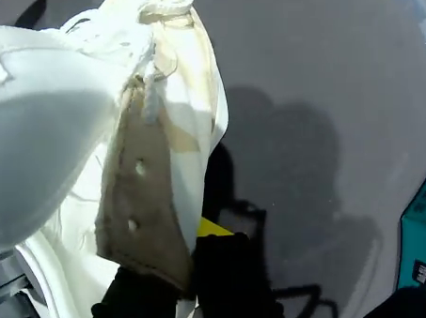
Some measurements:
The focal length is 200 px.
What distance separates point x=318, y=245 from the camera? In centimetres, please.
19.4
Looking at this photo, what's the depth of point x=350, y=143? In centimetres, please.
19.1
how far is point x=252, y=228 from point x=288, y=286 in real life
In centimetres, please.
10.1
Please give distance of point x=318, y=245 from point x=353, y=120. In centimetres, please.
14.8
